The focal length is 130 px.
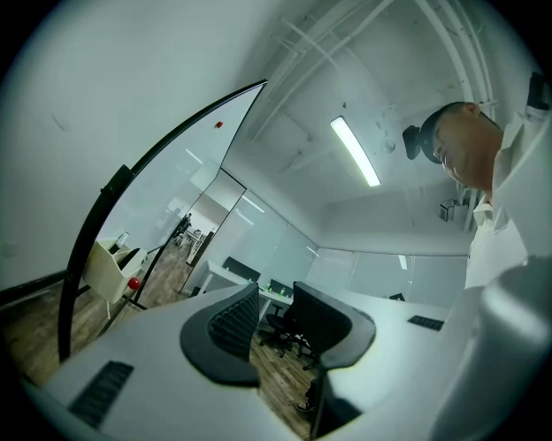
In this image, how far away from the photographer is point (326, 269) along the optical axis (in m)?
3.026

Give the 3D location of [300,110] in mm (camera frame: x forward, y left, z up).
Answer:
(1897, -425, 1914)

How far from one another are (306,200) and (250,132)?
2154 millimetres

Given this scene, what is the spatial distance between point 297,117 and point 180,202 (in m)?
2.404

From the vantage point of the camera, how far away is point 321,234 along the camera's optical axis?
3.669 meters

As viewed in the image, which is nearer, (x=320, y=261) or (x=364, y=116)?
(x=364, y=116)

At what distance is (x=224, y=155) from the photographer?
913 millimetres

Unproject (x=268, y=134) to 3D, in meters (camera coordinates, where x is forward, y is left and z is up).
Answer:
(2.639, 0.163, 1.895)

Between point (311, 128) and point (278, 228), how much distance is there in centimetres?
215.5

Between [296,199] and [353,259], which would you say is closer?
[353,259]

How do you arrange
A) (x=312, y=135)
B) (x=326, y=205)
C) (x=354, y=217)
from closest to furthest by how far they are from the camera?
(x=312, y=135), (x=354, y=217), (x=326, y=205)

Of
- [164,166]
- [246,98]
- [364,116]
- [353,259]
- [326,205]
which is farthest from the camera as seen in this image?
[326,205]

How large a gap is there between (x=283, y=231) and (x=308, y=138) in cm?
205.1

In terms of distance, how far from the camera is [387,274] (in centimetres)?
196.6

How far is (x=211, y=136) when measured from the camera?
1.473 ft

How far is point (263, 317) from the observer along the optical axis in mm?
2400

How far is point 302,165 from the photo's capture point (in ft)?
9.284

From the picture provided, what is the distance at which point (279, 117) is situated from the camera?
2189 millimetres

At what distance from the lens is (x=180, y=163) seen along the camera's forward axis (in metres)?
0.375

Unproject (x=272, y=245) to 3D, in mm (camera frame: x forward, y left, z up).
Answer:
(2898, 68, -546)

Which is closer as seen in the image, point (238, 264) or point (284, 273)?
point (238, 264)

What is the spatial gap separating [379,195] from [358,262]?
5.734ft

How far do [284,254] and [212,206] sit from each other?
7.437 feet
